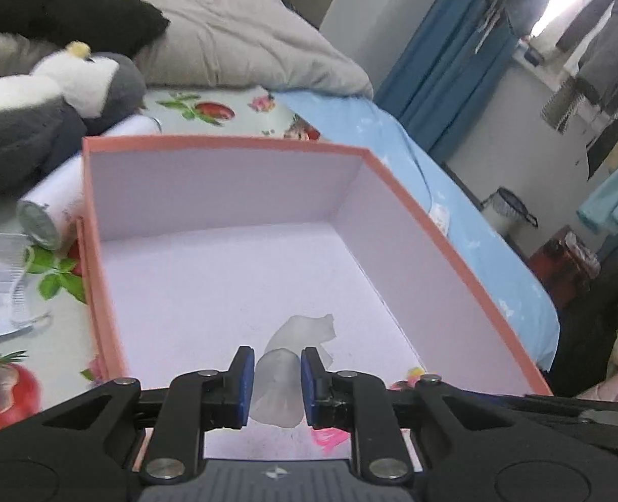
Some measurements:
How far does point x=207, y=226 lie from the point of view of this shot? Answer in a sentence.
Point x=207, y=226 is at a depth of 39.6 cm.
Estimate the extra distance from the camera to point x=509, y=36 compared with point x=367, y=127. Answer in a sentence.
Subtracting the depth of point x=367, y=127 from that of point x=509, y=36 gives 82.4 cm.
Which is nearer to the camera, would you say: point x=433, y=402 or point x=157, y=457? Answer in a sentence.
When point x=433, y=402 and point x=157, y=457 are compared by distance to the camera, the closer is point x=157, y=457.
